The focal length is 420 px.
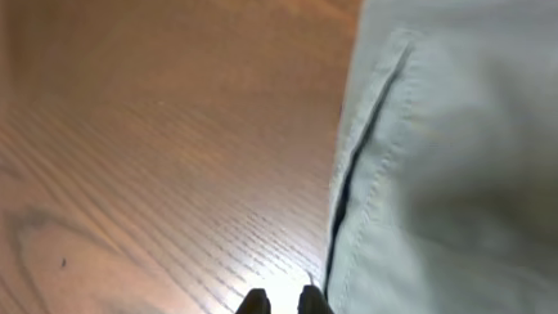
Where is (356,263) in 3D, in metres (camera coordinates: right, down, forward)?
(0.040, 0.055, 0.214)

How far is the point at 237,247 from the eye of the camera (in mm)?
239

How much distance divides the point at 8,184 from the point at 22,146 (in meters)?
0.03

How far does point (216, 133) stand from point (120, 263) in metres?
0.11

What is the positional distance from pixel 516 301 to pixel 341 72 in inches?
5.49

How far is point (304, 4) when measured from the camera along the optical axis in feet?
0.77

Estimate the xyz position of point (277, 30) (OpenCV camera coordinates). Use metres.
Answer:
(-0.001, -0.072, 0.241)

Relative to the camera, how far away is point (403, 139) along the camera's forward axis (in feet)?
0.70

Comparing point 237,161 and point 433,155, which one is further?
point 237,161

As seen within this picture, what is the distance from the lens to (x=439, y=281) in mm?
198

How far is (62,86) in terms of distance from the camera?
299 millimetres

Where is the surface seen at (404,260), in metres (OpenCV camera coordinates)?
(0.062, 0.052, 0.205)

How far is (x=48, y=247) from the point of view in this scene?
0.959 ft

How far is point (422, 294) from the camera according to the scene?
0.20m

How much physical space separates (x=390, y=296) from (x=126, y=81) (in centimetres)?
20.9

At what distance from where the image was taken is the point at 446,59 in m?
0.21

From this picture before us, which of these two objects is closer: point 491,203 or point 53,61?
point 491,203

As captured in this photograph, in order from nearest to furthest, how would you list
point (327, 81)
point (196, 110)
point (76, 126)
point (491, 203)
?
point (491, 203) → point (327, 81) → point (196, 110) → point (76, 126)

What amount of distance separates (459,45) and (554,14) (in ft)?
0.14

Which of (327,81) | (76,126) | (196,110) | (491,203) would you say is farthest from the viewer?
(76,126)

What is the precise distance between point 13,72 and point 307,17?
9.19 inches

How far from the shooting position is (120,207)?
27.2 centimetres

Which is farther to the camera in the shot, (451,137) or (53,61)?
(53,61)
